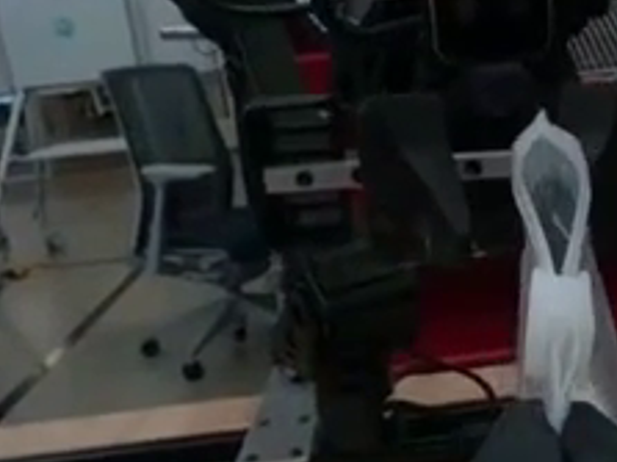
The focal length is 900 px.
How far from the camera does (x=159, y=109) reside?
3.332 meters

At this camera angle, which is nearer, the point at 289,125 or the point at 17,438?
the point at 289,125

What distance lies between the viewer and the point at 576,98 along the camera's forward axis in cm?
30.5

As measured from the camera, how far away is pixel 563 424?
0.304 feet

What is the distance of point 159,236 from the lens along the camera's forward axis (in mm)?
3216

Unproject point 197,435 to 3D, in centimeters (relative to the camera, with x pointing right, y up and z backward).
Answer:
(-8.0, -15.3, -68.4)

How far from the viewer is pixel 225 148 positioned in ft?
10.777

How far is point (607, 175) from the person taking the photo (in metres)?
0.287

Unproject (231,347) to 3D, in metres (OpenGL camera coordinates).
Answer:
(-0.272, -0.432, -3.392)

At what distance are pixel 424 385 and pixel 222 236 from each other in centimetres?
249.1

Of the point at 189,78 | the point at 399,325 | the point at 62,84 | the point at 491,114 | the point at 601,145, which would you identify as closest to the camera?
the point at 601,145

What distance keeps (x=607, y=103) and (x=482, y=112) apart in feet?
0.156

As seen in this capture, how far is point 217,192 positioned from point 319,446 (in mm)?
2625

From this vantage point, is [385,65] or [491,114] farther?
[385,65]

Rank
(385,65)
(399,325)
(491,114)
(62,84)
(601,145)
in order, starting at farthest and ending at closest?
(62,84) → (399,325) → (385,65) → (491,114) → (601,145)

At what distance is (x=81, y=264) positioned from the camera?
5086 mm

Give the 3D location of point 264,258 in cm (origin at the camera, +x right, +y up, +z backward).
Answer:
(-12.9, -9.1, -293.0)

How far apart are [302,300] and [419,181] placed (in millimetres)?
306

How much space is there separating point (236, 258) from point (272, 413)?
252.2 centimetres

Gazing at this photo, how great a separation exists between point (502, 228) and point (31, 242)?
5.099 m

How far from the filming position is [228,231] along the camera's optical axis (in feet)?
10.459

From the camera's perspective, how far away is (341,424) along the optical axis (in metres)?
0.608

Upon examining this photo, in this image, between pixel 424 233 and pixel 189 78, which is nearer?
pixel 424 233
